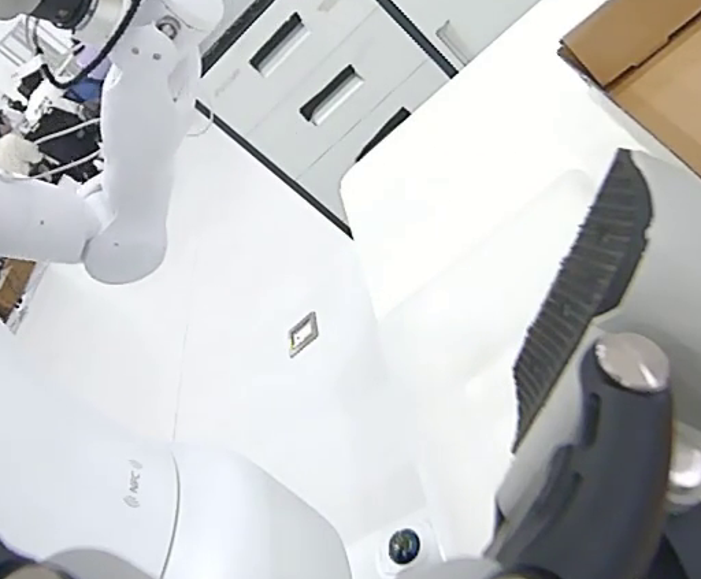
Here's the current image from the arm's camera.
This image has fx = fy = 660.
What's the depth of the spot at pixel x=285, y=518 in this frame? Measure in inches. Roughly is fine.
22
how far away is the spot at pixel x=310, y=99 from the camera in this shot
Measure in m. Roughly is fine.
1.10
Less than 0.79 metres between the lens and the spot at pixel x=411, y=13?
no
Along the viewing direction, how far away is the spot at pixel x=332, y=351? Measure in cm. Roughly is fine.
197
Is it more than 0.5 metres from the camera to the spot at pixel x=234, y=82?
yes
